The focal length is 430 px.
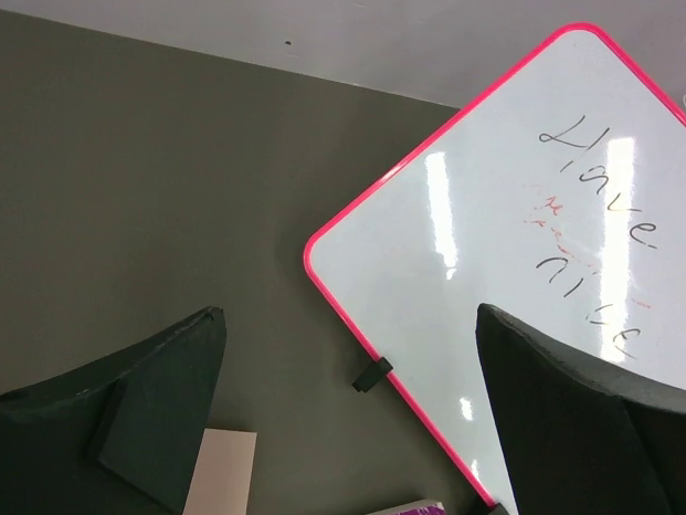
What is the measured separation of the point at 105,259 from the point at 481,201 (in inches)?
12.08

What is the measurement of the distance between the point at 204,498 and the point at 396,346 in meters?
0.17

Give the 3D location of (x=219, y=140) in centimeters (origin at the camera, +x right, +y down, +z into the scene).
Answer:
(-12.4, -11.7, 43.2)

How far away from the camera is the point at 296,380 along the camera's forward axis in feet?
1.17

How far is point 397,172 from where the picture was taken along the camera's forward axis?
352 mm

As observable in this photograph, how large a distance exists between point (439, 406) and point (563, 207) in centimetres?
18.3

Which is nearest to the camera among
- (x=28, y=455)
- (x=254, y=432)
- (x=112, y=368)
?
(x=28, y=455)

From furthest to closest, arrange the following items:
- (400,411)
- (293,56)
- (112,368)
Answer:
(293,56), (400,411), (112,368)

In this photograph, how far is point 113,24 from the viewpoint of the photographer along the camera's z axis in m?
0.44

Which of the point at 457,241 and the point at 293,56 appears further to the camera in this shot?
the point at 293,56

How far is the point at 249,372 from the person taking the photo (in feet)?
1.14

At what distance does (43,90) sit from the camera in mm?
400

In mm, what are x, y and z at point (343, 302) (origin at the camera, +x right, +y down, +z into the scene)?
(0, 37, 359)

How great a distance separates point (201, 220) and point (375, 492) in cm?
27.2

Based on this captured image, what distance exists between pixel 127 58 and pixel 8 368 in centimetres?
31.6

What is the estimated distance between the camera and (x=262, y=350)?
0.36 metres

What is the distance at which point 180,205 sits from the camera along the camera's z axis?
1.283ft

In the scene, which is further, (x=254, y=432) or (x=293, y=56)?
(x=293, y=56)

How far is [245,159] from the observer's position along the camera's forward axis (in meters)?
0.43

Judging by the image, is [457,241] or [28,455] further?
[457,241]

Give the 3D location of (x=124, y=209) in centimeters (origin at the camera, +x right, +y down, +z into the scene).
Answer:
(-19.0, -4.2, 37.4)

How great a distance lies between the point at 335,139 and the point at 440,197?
17.8 centimetres

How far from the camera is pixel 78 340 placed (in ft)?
1.06
